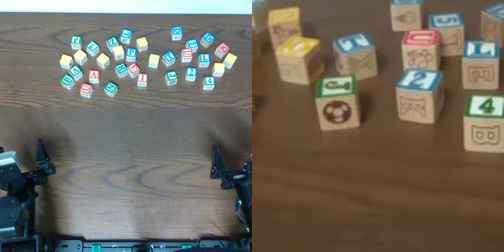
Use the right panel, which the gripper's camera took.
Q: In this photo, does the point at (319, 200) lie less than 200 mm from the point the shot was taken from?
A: no
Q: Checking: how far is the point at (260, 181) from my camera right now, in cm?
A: About 37.8 cm from the camera.
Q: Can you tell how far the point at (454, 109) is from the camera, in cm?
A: 41.9 cm from the camera.
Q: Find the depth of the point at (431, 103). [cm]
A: It's about 39.5 cm away.
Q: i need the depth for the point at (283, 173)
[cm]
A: Its depth is about 38.1 cm.
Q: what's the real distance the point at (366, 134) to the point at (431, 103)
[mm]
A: About 55 mm apart.
